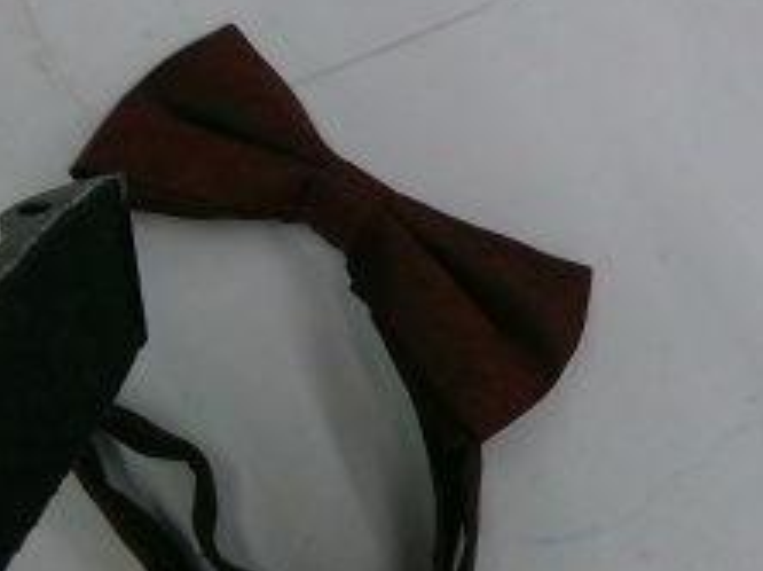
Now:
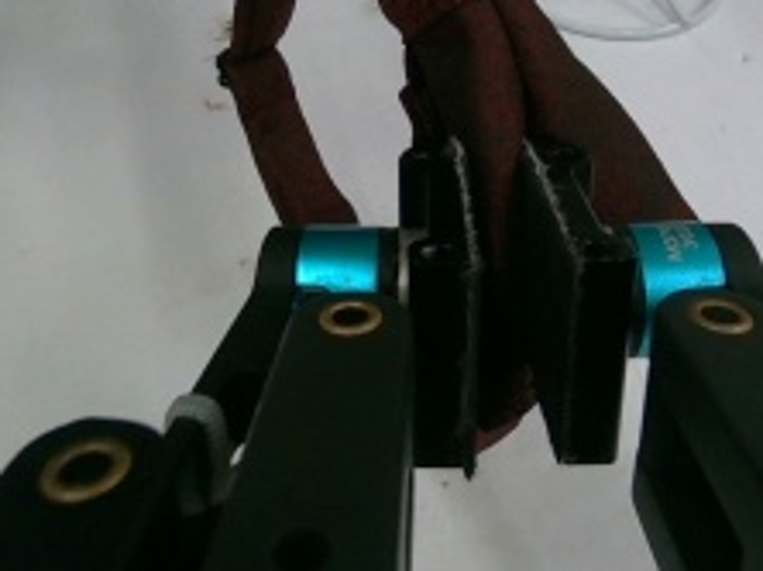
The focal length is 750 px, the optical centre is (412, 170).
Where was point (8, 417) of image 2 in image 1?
out of view
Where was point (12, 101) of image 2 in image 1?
out of view
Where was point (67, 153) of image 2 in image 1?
out of view
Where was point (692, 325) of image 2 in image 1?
on the gripper
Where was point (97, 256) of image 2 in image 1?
out of view
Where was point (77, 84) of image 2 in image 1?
out of view
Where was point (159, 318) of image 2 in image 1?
out of view
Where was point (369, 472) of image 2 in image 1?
on the gripper
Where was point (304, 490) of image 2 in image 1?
on the gripper
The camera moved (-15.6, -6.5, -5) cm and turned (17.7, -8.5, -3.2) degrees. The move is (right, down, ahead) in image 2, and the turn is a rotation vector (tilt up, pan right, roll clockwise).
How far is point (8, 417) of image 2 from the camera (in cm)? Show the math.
In image 1: out of view, so can't triangulate
Depth by eye ≈ 25.1 cm
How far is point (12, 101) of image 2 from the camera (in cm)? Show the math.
In image 1: out of view, so can't triangulate
Depth by eye ≈ 35.0 cm
